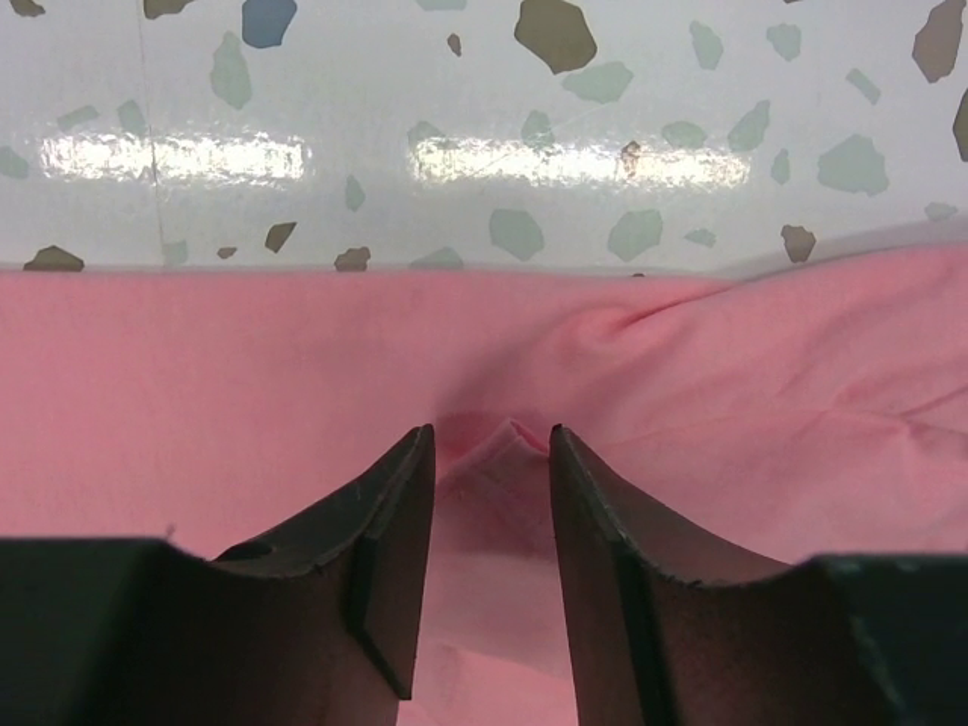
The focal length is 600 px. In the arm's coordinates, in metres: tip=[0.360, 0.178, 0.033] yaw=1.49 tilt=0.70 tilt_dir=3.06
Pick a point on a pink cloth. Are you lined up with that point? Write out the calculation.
Pink cloth: at (788, 409)
Where the gripper would land, going straight down: (490, 432)
Error right in the image ≈ 0.084 m
Error up in the image ≈ 0.005 m
Image right, in the arm's axes = (cos(yaw), sin(yaw)) = (cos(1.49), sin(1.49)) = (0.081, 0.997)
Image up, in the arm's axes = (-sin(yaw), cos(yaw)) = (-0.997, 0.081)
Move = error right × image right + error up × image up = 0.084 × (0.081, 0.997) + 0.005 × (-0.997, 0.081) = (0.002, 0.084) m
Goal = tip + move = (0.360, 0.178) + (0.002, 0.084) = (0.362, 0.262) m
Length of the move = √(0.002² + 0.084²) = 0.084 m
Lined up (within 0.02 m)? 0.084 ≥ 0.02, so no
